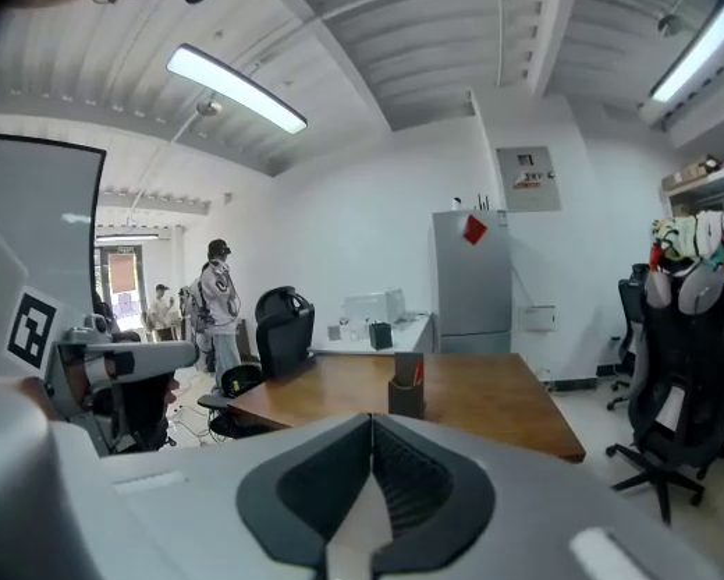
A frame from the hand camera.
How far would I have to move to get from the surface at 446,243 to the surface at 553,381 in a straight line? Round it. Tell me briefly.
Straight line: 1.6 m.
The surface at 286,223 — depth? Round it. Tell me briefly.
It's roughly 2.6 m from the lens.
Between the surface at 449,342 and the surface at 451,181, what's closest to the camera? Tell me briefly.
That's the surface at 449,342.
